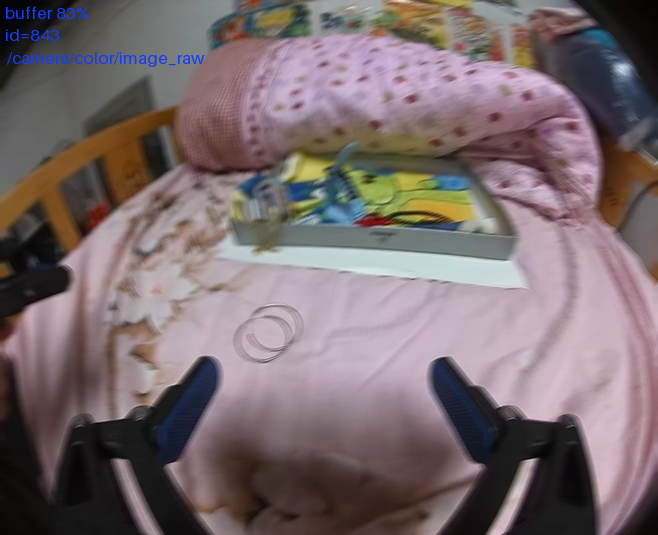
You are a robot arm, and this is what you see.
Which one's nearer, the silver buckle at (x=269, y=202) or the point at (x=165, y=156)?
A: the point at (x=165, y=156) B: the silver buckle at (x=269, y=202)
B
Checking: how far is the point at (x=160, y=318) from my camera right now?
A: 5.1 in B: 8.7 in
B
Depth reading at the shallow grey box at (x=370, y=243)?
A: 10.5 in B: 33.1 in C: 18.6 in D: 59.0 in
A
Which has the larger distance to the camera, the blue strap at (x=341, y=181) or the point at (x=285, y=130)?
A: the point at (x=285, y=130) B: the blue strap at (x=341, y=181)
A
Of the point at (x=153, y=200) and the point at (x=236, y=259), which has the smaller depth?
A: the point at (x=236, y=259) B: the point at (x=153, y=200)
A
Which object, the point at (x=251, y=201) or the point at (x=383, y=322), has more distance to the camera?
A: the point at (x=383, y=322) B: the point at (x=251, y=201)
B
